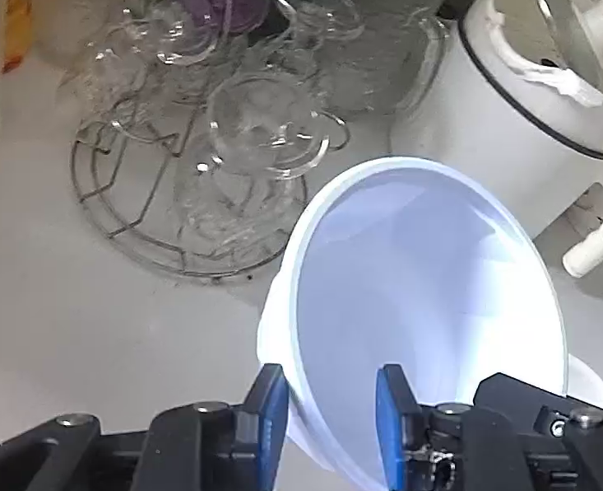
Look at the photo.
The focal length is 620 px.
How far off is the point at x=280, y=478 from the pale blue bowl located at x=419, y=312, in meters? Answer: Approximately 0.168 meters.
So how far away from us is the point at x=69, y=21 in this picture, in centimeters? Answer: Approximately 41.0 centimeters.
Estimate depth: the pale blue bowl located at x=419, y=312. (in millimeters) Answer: Approximately 214 millimeters.
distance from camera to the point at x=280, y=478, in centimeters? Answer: Approximately 33.2 centimeters.
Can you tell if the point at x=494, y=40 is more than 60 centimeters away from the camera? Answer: No.
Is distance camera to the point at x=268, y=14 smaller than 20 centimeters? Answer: No.
